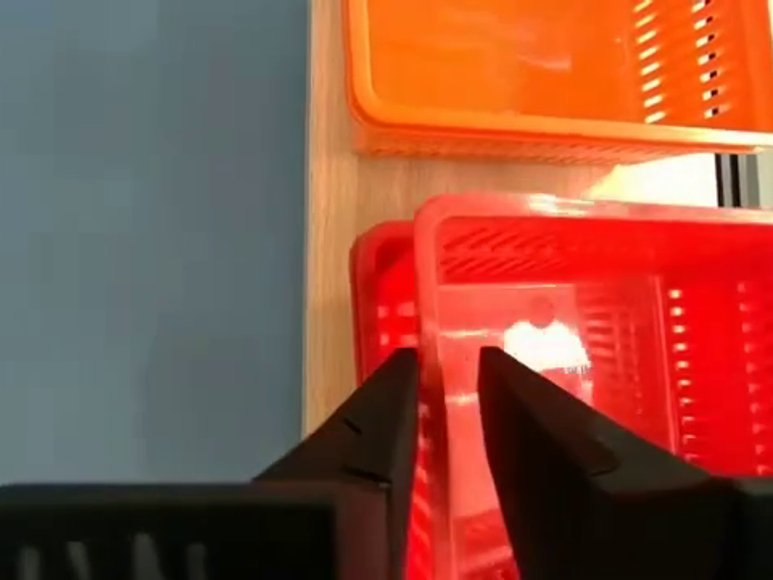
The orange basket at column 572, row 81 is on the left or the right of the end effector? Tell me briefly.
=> Right!
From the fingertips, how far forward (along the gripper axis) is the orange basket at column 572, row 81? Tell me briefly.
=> About 14.3 centimetres along the axis.
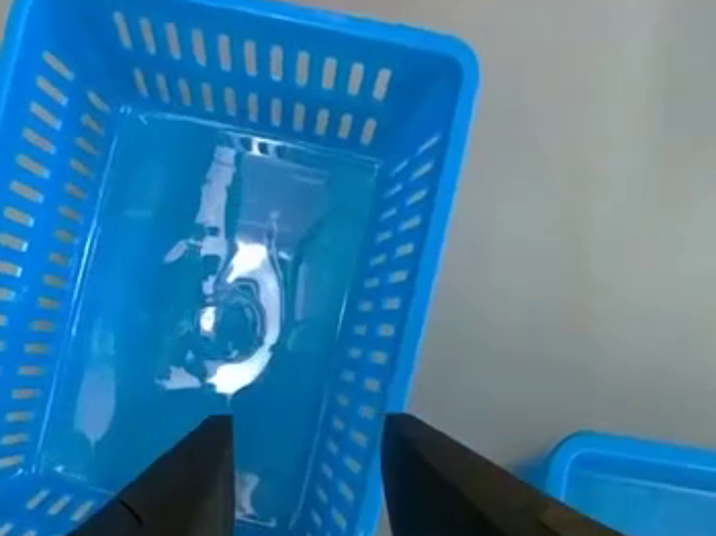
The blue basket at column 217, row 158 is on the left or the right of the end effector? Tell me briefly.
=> Left!
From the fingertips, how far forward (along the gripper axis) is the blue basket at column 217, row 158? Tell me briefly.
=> About 12.1 centimetres along the axis.
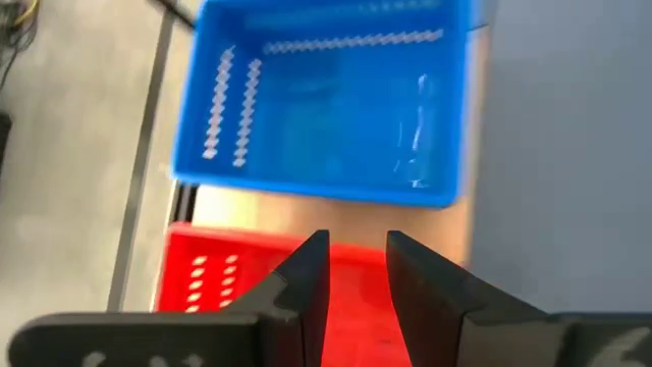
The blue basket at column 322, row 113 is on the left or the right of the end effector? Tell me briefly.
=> Left!
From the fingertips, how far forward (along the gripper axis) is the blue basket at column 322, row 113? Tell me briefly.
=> About 13.7 centimetres along the axis.
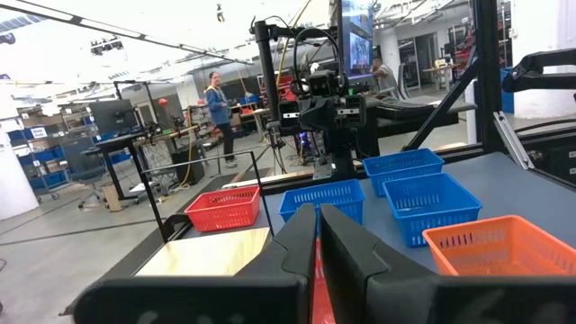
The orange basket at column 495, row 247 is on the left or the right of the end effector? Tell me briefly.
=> Right!
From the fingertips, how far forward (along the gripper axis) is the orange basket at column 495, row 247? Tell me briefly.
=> About 21.1 centimetres along the axis.
